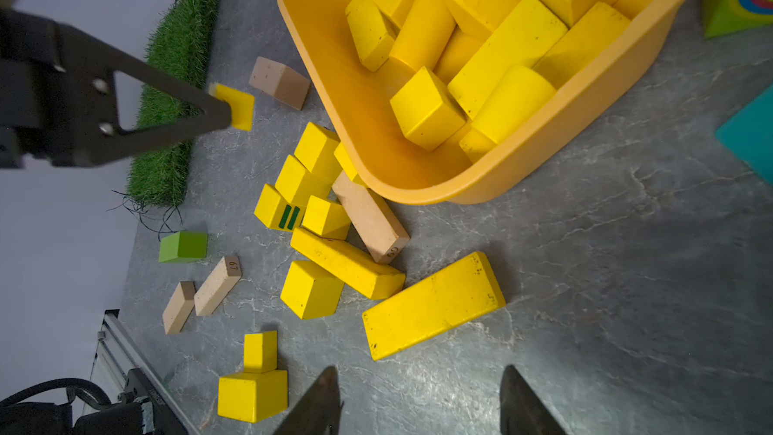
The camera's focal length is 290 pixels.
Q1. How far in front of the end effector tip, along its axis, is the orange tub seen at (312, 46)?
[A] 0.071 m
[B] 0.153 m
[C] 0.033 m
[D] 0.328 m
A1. [B] 0.153 m

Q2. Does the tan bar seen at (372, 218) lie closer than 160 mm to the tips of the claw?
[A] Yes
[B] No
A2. [A] Yes

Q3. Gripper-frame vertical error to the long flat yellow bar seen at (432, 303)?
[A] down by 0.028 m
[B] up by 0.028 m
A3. [A] down by 0.028 m

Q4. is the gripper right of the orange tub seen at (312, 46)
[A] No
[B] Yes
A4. [B] Yes

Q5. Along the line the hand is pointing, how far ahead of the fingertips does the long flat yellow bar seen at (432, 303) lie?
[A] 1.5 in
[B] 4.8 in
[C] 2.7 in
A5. [C] 2.7 in

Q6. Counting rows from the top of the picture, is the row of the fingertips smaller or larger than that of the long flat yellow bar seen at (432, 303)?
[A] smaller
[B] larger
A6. [B] larger

